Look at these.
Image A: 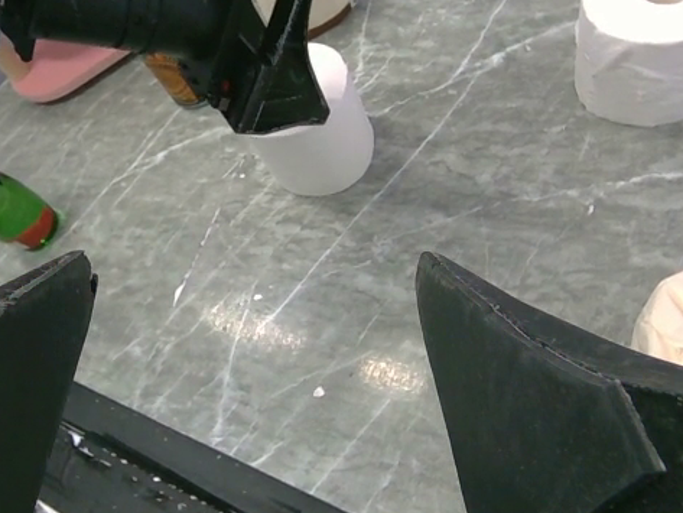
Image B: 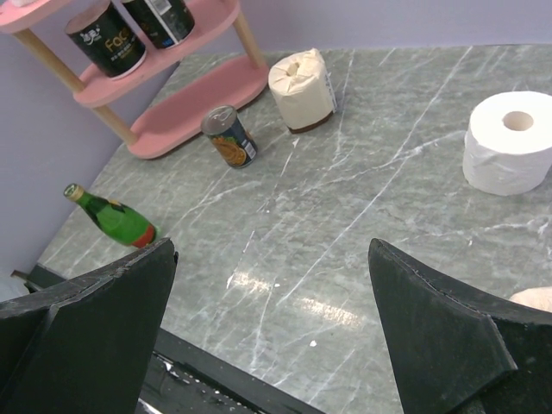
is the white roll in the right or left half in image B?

right

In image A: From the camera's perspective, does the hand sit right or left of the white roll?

left

